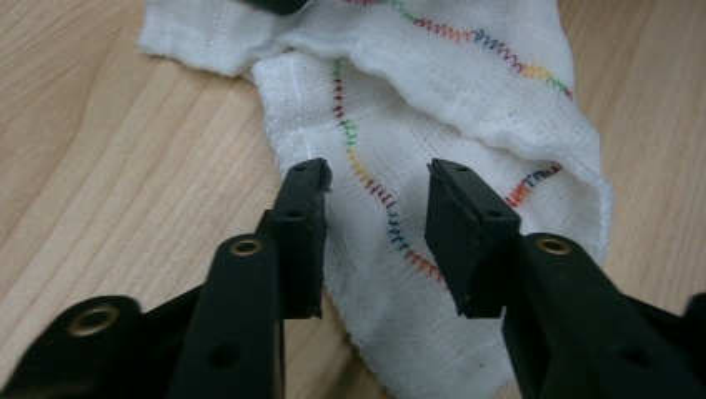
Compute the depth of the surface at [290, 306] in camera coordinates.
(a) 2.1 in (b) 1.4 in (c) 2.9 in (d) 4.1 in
(c)
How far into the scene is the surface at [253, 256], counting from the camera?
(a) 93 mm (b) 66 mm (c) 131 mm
(b)
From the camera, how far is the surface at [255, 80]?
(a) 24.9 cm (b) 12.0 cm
(b)
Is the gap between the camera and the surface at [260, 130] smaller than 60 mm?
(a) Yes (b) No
(b)
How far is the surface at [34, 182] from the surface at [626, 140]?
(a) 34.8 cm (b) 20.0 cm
(b)
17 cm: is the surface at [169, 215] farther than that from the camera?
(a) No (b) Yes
(a)
